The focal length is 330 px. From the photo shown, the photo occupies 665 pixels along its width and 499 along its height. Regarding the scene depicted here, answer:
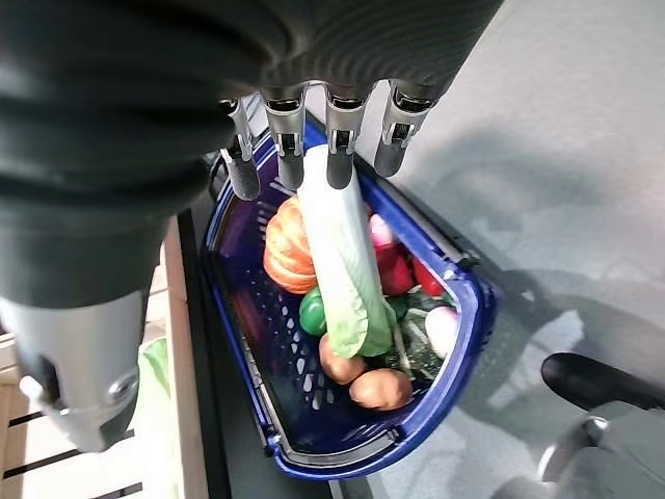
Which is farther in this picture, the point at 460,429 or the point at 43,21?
the point at 460,429

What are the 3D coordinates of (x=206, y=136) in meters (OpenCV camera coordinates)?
(-0.020, -0.023, 0.061)

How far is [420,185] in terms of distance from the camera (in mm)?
776

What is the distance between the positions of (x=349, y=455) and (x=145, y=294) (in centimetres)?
35.1

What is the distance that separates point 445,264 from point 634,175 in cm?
48.1

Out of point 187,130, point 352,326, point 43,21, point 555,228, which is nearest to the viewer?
point 43,21

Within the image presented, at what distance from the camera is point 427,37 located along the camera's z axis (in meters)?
0.069

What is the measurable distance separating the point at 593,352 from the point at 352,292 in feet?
1.407

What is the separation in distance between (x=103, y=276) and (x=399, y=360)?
52.9 centimetres

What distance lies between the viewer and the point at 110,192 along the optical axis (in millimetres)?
53

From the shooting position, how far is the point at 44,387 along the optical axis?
0.218ft

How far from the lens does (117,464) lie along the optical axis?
0.529m

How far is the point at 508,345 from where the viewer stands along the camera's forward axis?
61.1 cm

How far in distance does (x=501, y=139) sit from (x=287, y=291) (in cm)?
53.7

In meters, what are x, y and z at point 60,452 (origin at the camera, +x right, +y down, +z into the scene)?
(-0.423, 0.312, 0.545)

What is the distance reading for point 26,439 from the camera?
1.821ft

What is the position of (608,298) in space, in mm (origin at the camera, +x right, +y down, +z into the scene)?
(476, 56, 537)

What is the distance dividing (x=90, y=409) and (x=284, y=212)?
48.7 cm

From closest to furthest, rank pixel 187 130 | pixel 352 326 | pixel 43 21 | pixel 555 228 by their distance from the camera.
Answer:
pixel 43 21
pixel 187 130
pixel 352 326
pixel 555 228

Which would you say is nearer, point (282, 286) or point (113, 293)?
point (113, 293)

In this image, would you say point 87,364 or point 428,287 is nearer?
point 87,364

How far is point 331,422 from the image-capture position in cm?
47.0

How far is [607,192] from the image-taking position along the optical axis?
56.2 cm
